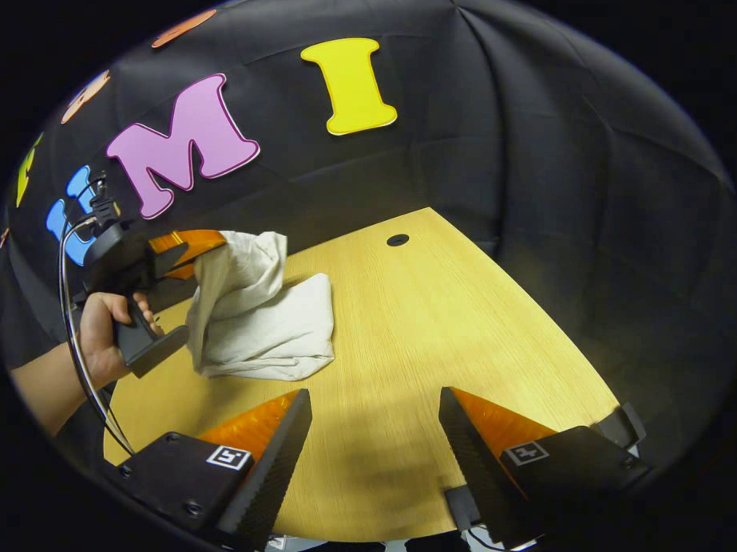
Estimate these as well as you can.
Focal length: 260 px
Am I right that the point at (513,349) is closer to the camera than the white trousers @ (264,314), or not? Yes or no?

yes

